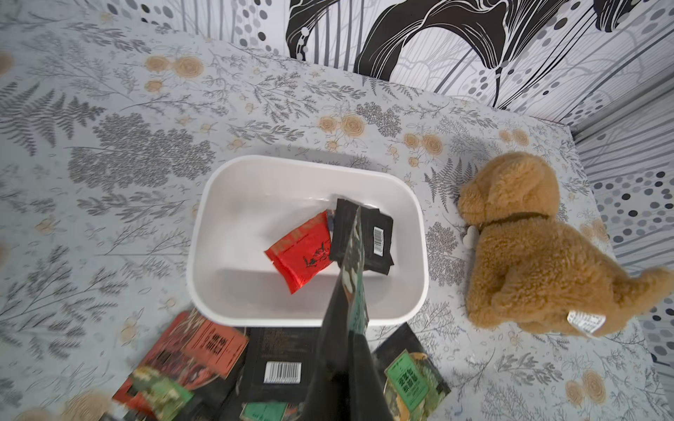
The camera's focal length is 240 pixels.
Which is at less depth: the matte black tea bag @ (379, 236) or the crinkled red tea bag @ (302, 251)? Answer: The crinkled red tea bag, I think.
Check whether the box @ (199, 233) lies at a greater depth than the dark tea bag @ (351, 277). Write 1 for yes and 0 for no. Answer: 1
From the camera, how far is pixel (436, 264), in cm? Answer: I'd say 35 centimetres.
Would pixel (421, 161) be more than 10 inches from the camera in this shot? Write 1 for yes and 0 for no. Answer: 1
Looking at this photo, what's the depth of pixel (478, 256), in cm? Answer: About 34 centimetres.
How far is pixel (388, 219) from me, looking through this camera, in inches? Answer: 13 inches, roughly.
